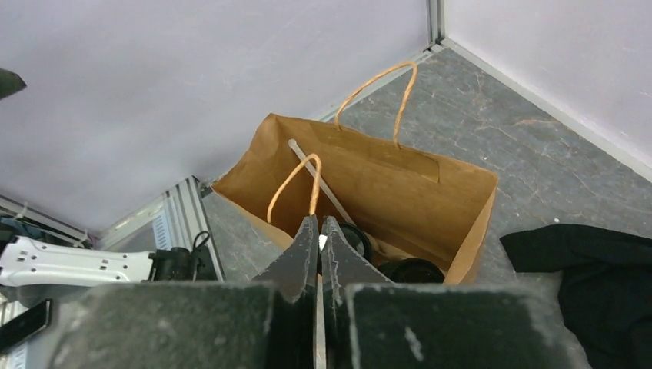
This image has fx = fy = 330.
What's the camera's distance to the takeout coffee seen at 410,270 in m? 0.421
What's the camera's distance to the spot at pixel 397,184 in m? 0.393
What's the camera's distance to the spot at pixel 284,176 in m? 0.437
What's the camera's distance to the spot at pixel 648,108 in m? 0.492
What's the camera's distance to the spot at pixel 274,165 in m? 0.416
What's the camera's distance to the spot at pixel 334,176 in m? 0.473
